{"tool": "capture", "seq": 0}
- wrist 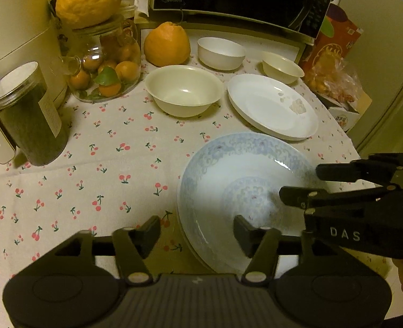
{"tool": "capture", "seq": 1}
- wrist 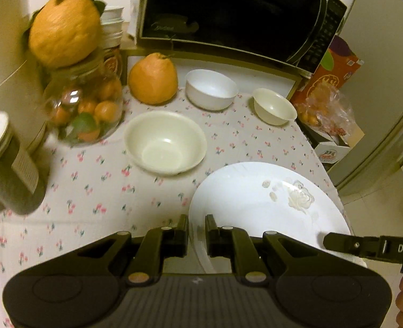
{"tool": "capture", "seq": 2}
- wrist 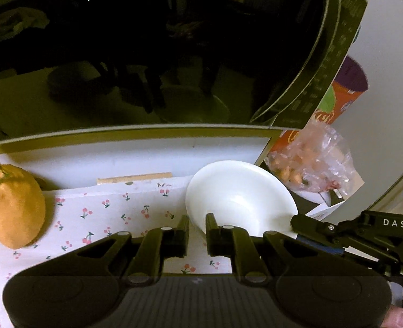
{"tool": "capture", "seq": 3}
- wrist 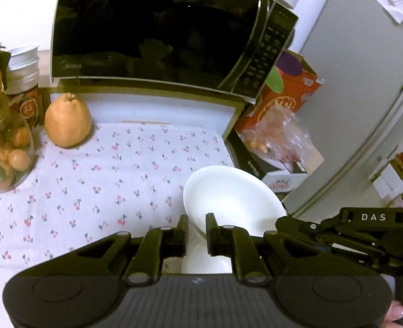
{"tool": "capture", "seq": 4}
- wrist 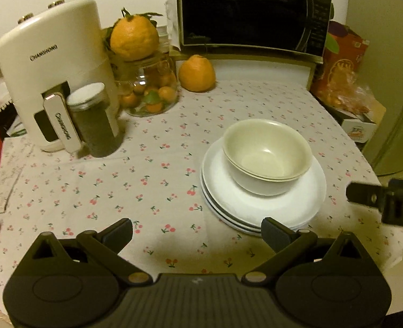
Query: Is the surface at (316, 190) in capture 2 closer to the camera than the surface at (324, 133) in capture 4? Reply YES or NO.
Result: NO
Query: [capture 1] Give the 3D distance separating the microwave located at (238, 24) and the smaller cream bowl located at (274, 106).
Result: ~21.8 centimeters
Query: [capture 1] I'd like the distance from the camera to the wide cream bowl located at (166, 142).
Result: ~30.5 centimeters
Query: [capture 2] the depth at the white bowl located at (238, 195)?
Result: ~21.7 centimeters
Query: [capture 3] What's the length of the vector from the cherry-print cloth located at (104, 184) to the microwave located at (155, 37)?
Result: ~25.3 centimeters
